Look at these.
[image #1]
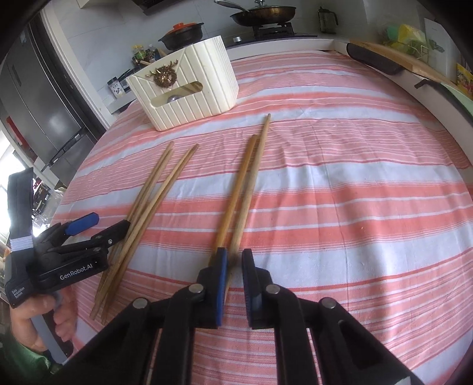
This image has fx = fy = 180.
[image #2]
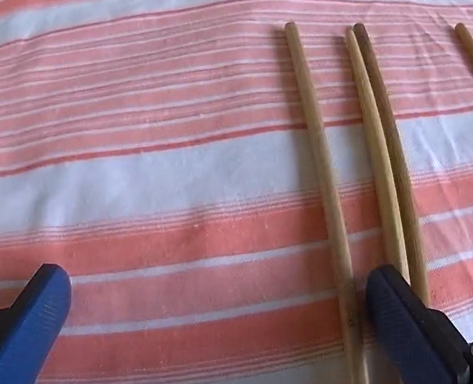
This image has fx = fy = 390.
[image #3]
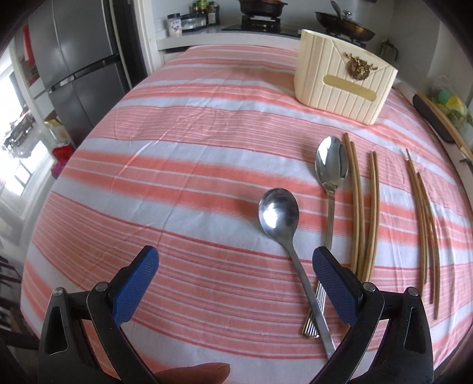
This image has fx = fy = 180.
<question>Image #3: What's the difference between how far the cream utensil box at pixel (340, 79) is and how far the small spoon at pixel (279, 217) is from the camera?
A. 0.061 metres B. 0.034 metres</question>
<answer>A.</answer>
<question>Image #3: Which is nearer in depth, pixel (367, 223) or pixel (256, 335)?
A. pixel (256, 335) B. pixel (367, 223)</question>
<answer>A.</answer>
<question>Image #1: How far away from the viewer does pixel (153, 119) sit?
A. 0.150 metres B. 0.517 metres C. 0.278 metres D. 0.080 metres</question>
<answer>C.</answer>
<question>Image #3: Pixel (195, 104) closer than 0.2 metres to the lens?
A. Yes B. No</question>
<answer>B.</answer>
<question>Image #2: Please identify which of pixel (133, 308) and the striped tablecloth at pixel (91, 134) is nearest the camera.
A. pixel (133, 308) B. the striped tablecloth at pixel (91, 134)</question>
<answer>A.</answer>
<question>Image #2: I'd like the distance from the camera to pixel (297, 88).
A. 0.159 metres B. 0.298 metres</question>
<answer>A.</answer>
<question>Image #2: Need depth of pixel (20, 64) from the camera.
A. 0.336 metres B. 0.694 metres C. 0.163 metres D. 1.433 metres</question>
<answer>C.</answer>
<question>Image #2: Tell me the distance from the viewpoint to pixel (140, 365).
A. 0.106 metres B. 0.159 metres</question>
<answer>A.</answer>
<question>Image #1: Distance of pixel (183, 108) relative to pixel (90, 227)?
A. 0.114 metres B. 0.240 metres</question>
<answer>B.</answer>
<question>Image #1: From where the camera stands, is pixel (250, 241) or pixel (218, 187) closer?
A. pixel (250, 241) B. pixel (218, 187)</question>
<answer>A.</answer>
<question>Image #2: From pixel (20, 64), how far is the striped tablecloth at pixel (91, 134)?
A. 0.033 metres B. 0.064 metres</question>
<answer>B.</answer>
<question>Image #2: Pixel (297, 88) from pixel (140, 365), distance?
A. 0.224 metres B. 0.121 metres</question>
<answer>B.</answer>
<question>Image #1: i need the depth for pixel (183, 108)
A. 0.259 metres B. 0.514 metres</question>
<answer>A.</answer>
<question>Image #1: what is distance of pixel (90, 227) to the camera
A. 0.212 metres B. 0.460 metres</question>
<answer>A.</answer>
